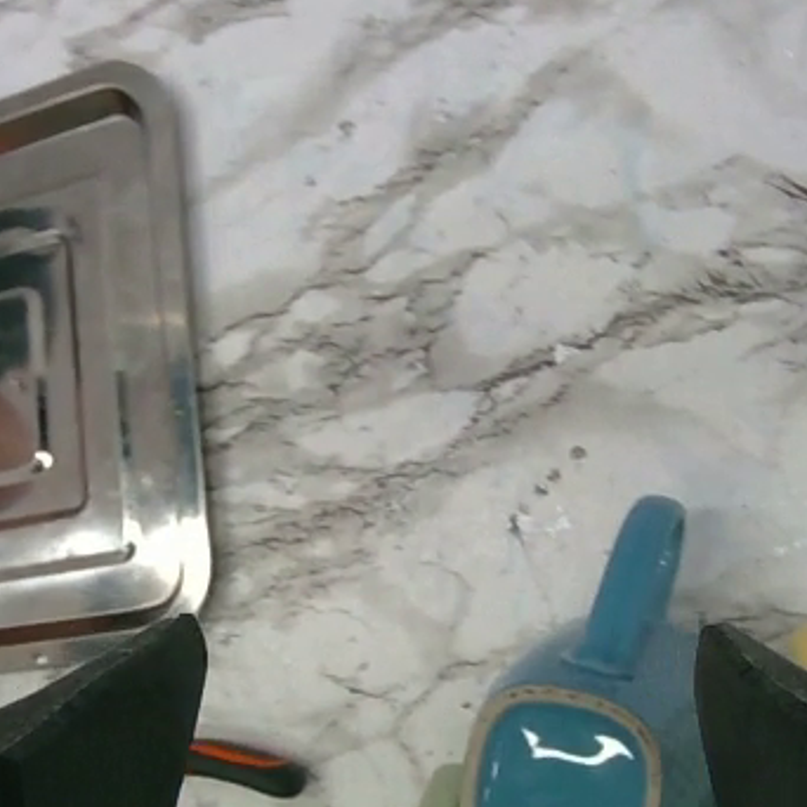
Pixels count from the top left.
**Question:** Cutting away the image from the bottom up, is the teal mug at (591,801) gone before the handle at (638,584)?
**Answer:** Yes

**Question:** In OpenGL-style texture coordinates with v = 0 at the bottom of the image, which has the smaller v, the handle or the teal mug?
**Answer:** The teal mug

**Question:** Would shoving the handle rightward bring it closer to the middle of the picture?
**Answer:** No

